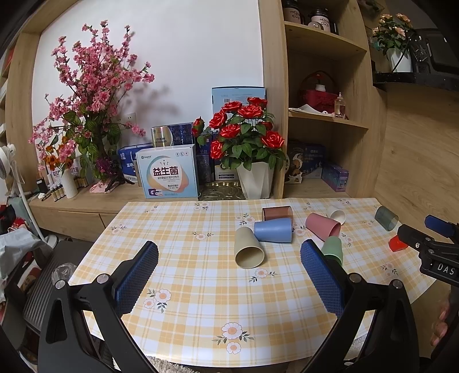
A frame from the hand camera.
Query: If you stood in front of the camera facing into its lens, which hand would be on the side of the green cup @ <332, 250>: right or left?
Result: left
Query: To shift a zoomed-in viewing window from the beige cup @ <249, 254> over to the pink cup @ <324, 227>, would the window move right or left?
Result: right
